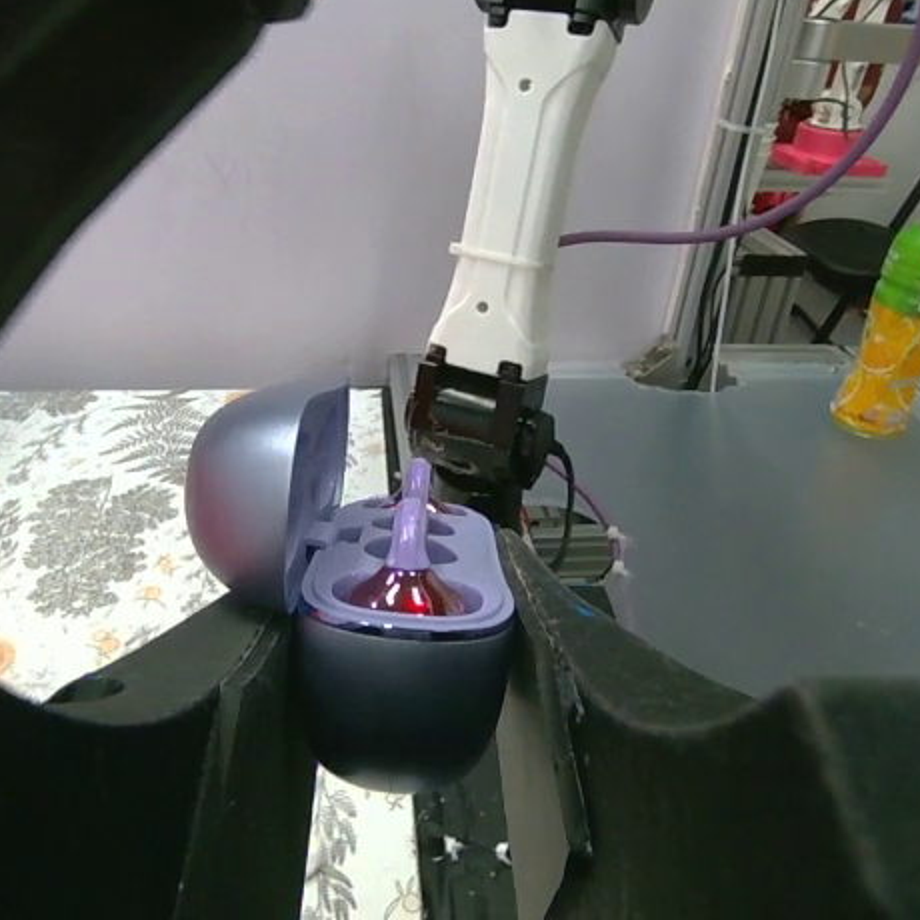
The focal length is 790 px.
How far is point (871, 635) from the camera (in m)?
0.50
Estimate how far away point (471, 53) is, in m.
0.65
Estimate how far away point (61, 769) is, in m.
0.04
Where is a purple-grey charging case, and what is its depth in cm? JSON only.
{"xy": [399, 689], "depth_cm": 8.9}
